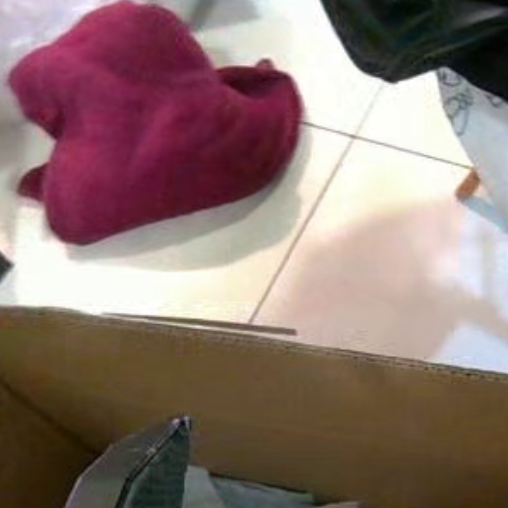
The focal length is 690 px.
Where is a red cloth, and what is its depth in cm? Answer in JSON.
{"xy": [152, 116], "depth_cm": 85.9}
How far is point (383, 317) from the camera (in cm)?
87.3
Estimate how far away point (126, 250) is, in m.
0.946
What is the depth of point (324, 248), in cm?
92.5
